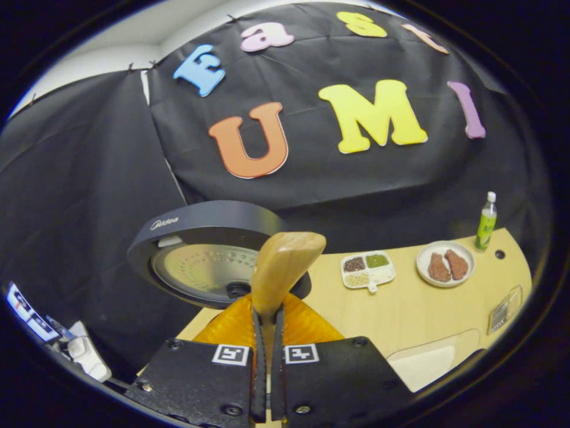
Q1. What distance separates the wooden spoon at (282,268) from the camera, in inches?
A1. ~3.7 in

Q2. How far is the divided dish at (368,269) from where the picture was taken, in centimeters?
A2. ~52.7 cm

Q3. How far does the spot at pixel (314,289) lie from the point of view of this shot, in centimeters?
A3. ~52.5 cm

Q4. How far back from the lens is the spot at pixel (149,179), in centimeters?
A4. ~62.1 cm

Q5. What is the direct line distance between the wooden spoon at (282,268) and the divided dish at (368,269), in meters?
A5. ~0.531 m

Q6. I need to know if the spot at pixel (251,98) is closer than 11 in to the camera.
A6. Nope

